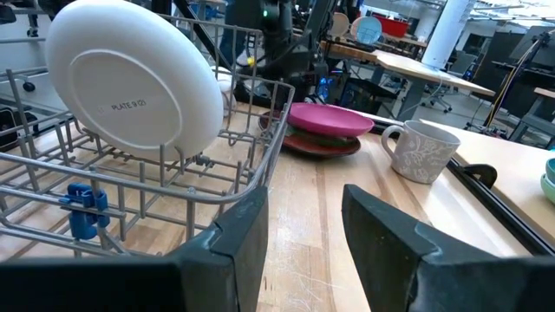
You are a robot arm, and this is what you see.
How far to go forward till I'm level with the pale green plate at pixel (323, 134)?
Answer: 400 mm
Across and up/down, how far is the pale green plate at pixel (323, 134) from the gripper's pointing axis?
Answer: 73 mm to the right, then 90 mm down
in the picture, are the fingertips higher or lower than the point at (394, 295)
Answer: higher
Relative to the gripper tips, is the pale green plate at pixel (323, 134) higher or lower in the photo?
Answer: higher
